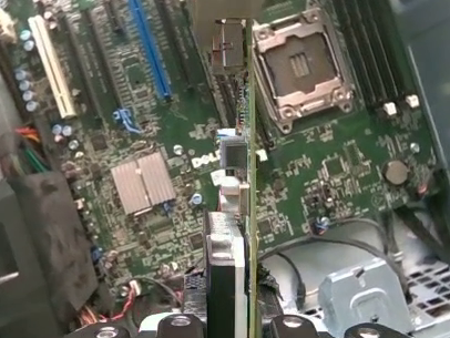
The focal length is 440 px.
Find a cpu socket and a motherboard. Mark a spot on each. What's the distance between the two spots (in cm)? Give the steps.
Cpu socket: pixel (303, 73), depth: about 37.1 cm
Motherboard: pixel (135, 112), depth: about 37.0 cm
Difference across the image: about 14.6 cm
Depth difference = 37.1 - 37.0 = 0.1 cm
Distance = sqrt(difference across the image^2 + depth difference^2) = sqrt(14.6^2 + 0.1^2) = 14.6 cm
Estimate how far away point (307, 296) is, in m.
0.389
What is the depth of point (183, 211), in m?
0.373
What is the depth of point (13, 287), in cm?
24.1
